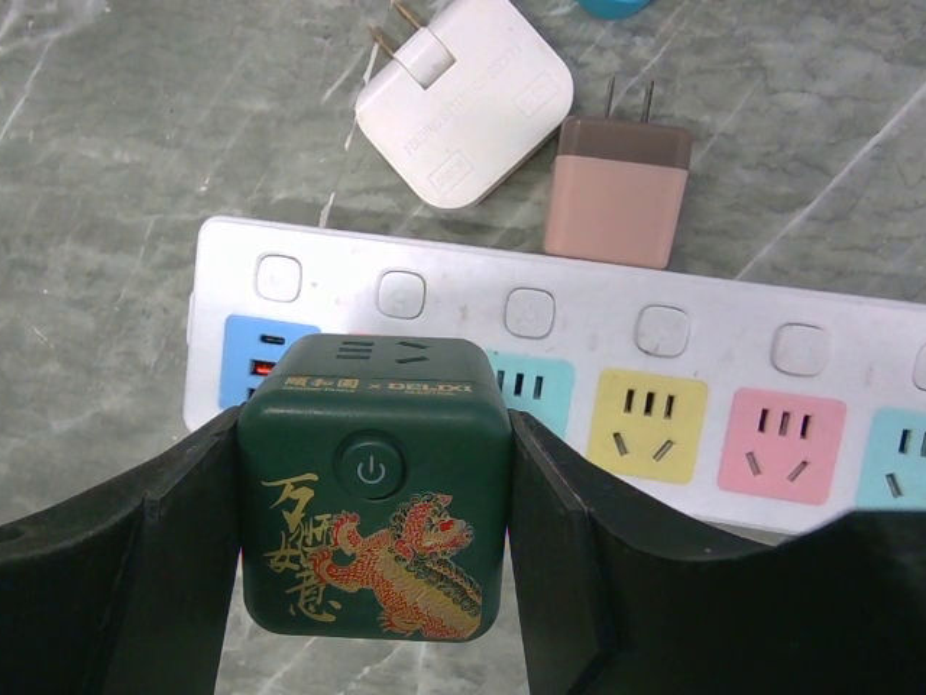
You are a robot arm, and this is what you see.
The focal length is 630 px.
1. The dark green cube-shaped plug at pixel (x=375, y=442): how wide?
about 0.053 m
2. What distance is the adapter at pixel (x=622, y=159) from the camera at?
about 0.198 m
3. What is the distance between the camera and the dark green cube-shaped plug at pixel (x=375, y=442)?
about 0.122 m
